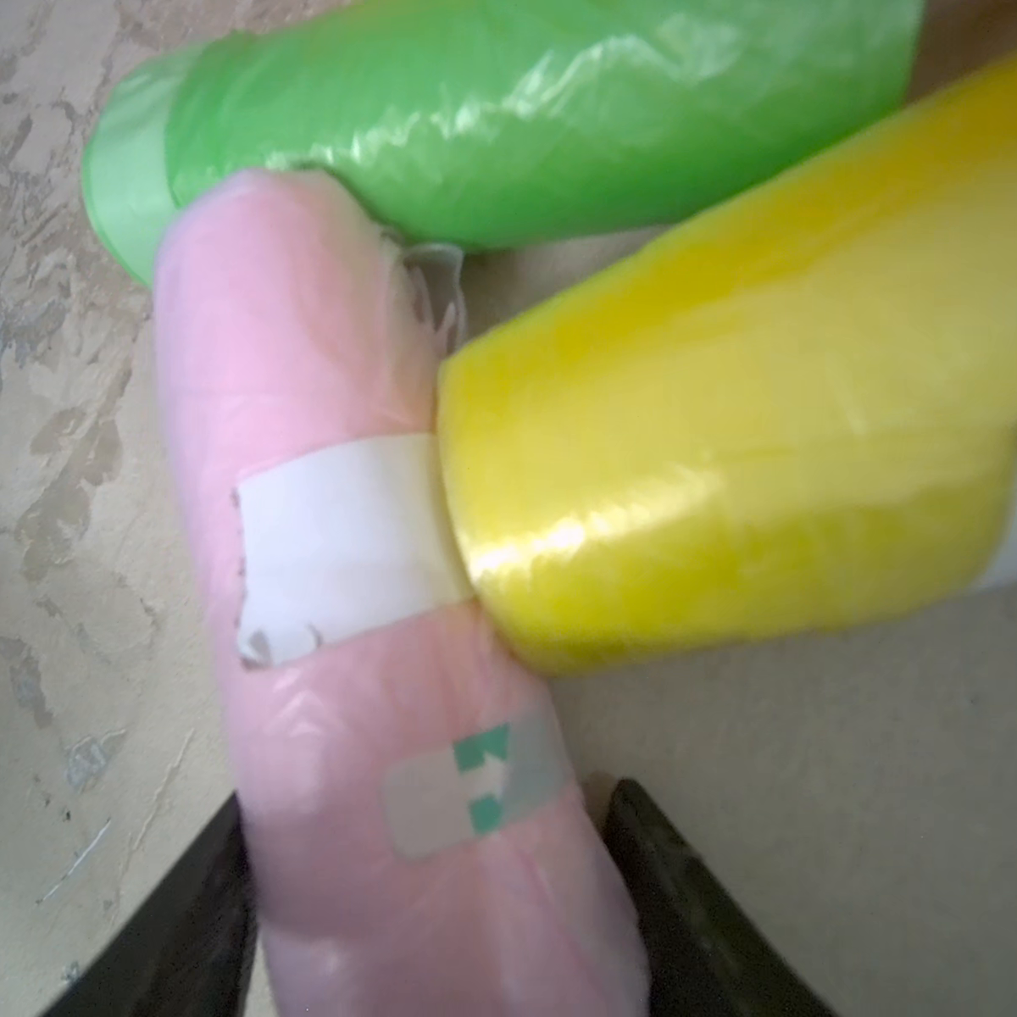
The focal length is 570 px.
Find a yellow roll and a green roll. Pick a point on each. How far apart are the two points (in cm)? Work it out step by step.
Yellow roll: at (778, 396), depth: about 5.9 cm
Green roll: at (512, 114), depth: about 9.0 cm
Gap across the image: about 5.2 cm
Depth gap = 9.0 - 5.9 = 3.1 cm
Straight-line distance = sqrt(gap across the image^2 + depth gap^2) = sqrt(5.2^2 + 3.1^2) = 6.1 cm
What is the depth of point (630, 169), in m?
0.085
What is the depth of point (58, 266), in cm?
20.1
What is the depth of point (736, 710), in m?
0.095
